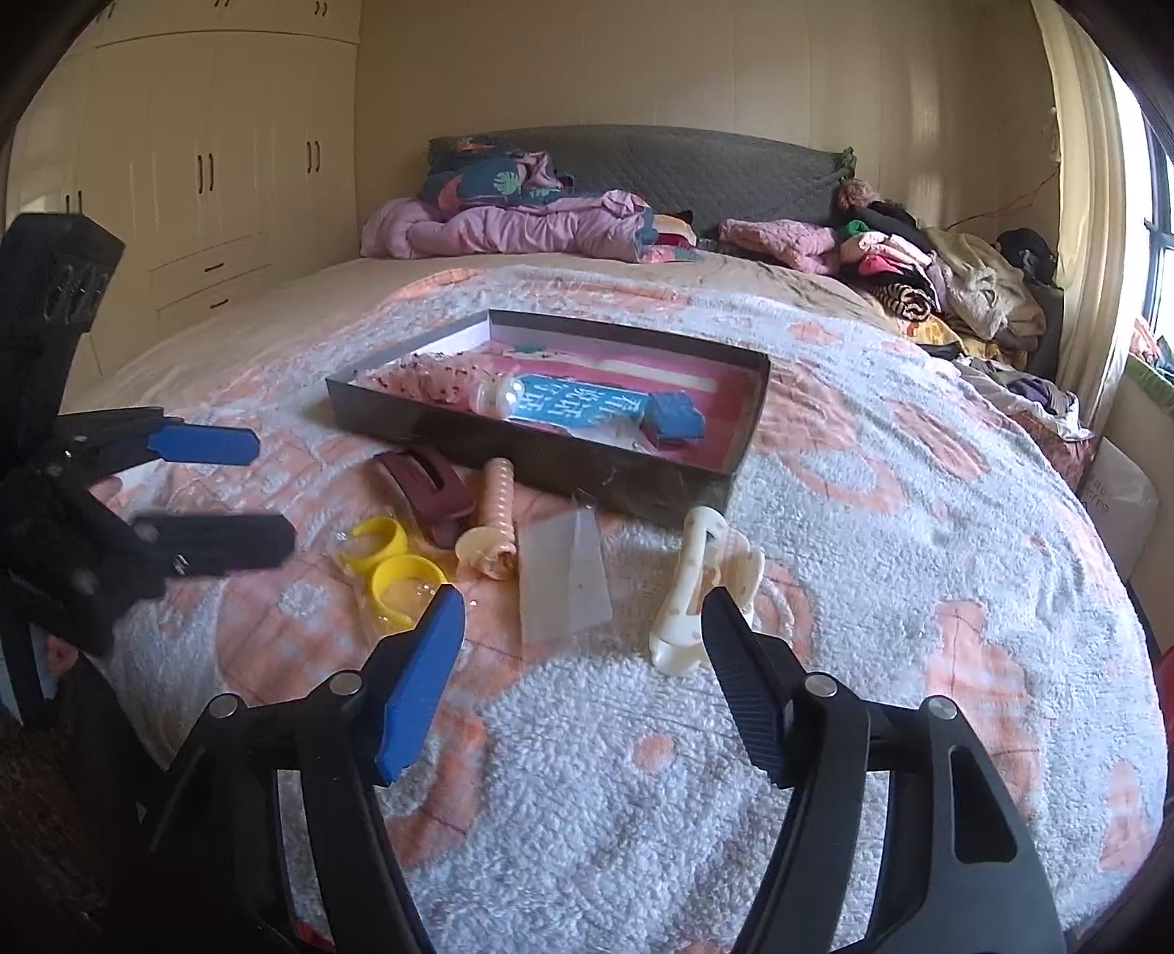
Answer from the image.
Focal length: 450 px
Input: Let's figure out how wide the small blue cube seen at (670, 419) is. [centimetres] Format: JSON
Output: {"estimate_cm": 4.0}
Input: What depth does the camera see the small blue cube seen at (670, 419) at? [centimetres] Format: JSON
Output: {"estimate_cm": 27.8}
